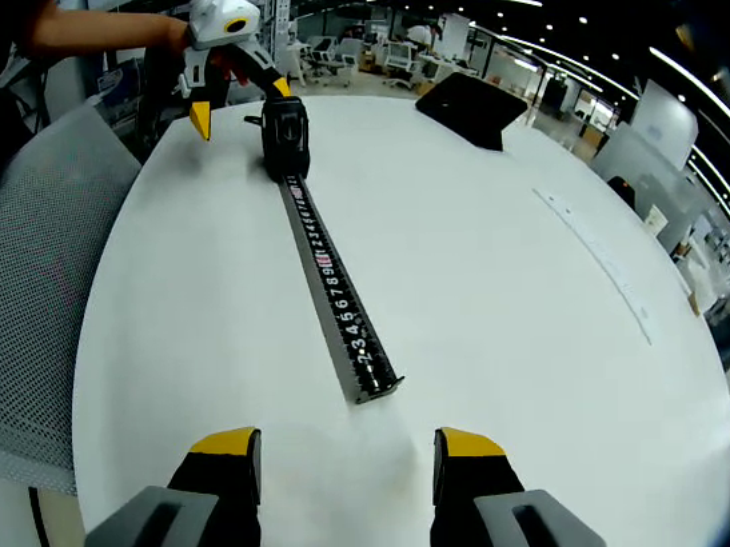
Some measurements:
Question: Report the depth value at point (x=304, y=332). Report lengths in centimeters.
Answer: 17.3 centimeters.

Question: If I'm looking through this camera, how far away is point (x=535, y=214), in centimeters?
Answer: 33.7 centimeters.

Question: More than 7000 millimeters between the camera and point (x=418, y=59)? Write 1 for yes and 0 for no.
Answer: 0

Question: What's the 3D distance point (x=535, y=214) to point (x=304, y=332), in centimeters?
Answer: 34.4 centimeters.

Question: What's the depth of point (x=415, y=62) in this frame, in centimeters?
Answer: 309.2 centimeters.

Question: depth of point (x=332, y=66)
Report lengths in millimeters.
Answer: 2991 millimeters.

